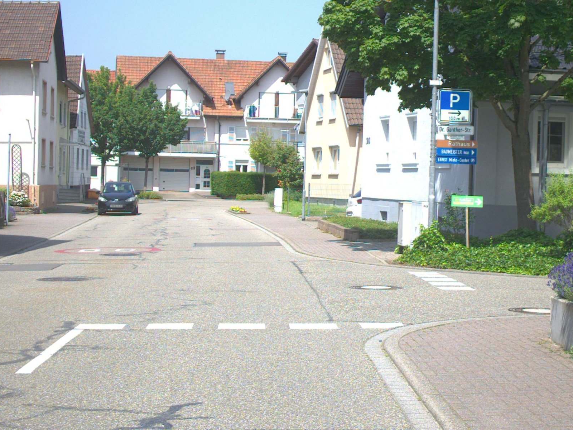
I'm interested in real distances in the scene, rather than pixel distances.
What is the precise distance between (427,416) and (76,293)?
9340 mm

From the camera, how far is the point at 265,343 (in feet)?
38.2

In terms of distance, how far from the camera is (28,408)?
8.19 meters

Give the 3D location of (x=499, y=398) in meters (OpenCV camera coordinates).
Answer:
(1.49, 1.27, 8.57)

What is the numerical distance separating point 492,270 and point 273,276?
13.8 ft

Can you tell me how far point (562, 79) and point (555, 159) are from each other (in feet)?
12.7

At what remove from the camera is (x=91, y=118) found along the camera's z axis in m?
75.3

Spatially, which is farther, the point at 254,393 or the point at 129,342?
the point at 129,342

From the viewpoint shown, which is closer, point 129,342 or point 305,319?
point 129,342

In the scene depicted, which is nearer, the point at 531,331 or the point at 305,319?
the point at 531,331

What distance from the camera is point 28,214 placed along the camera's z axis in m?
41.5

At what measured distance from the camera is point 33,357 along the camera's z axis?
10.5 metres

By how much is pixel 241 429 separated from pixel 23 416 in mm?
1460

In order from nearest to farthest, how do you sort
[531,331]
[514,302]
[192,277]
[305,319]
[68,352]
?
[68,352] → [531,331] → [305,319] → [514,302] → [192,277]

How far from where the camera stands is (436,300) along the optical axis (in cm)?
1588

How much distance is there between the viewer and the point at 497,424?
25.0 ft

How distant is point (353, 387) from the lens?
360 inches

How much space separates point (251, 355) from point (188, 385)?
1.70 metres

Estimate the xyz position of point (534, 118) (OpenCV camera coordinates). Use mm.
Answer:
(5063, -1965, 25014)

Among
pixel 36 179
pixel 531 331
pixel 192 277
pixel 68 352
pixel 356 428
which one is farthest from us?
pixel 36 179

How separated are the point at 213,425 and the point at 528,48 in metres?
17.0

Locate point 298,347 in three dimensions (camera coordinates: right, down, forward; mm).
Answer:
(109, 1219, 11352)

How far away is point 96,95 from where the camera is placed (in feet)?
235
